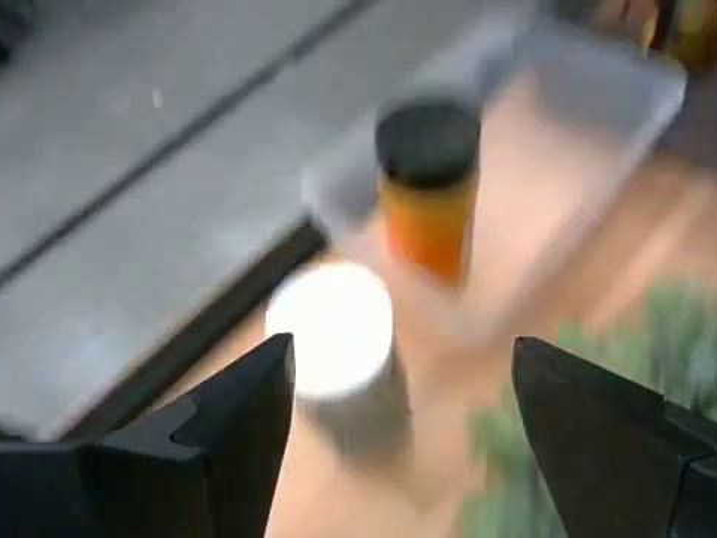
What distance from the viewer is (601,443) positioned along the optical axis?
0.073 metres

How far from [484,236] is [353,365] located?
16.8 centimetres

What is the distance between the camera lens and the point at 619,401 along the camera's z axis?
7.3 cm

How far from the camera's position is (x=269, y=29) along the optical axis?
1.956 meters

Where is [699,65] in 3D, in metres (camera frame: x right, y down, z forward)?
(0.234, -0.140, 0.334)

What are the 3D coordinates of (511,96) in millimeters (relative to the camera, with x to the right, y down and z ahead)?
(108, -122, 344)

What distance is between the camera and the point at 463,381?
256 mm

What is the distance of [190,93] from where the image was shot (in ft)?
5.947

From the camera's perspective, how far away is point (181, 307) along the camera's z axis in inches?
51.95

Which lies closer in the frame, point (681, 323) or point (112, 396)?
point (681, 323)

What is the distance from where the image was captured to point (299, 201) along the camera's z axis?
1459 millimetres

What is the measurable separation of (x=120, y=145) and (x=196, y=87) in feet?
1.185

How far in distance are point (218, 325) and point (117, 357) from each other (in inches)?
45.38

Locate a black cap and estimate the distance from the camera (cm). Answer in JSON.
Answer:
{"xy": [429, 186], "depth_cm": 20.3}

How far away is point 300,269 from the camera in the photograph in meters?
0.302

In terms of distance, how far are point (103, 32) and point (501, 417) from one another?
2544 mm

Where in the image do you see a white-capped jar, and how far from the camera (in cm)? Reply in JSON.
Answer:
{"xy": [332, 351], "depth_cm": 16.1}

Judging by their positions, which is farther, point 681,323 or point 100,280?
point 100,280

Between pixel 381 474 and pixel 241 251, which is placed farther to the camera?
pixel 241 251
